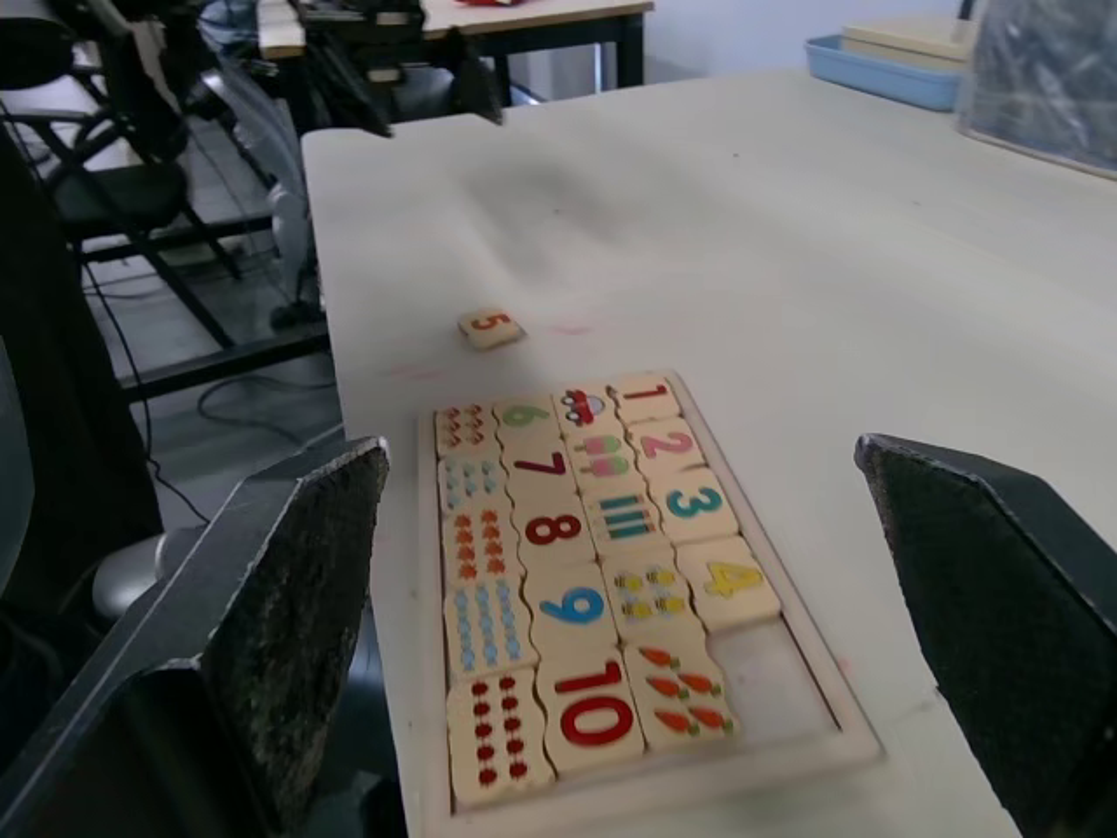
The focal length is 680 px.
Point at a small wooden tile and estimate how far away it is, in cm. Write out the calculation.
Location: (695, 510)
Endpoints: (662, 514), (725, 498)
Apparent size = sqrt((725 - 662)**2 + (514 - 498)**2) = 65 px
True size ~ 2.6 cm
Depth = focal length * true size / apparent size = 680 * 2.6 / 65 = 27.2 cm
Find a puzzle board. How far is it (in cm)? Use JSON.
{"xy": [625, 659], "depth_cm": 21.5}
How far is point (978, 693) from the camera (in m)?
0.074
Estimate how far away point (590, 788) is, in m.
0.186
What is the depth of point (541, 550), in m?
0.253
